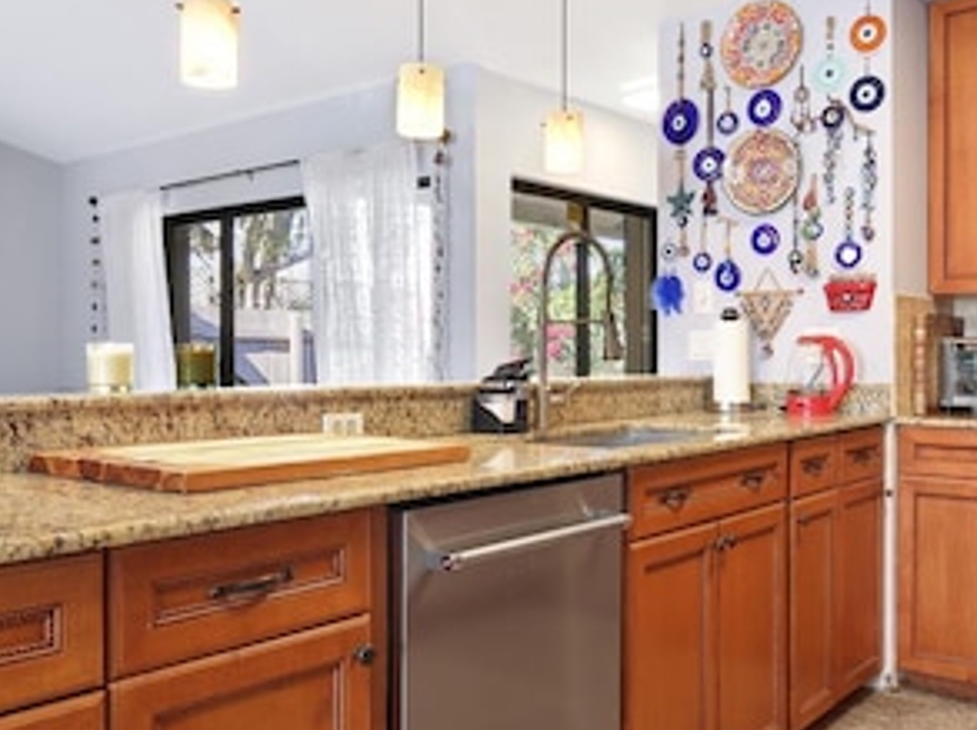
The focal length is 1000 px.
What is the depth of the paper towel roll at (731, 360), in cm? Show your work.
Edges: (731, 307), (732, 413)
Real size ≈ 35.3 cm
Size in the image = √((732 − 731)² + (413 − 307)²) = 106 px
Depth = focal length × real size / size in the image = 1000 × 35.3 / 106 = 333.0 cm
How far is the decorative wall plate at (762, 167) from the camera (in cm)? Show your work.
Edges: (762, 130), (762, 216)
Real size ≈ 30.4 cm
Size in the image = 216 − 130 = 86 px
Depth = focal length × real size / size in the image = 1000 × 30.4 / 86 = 353.5 cm
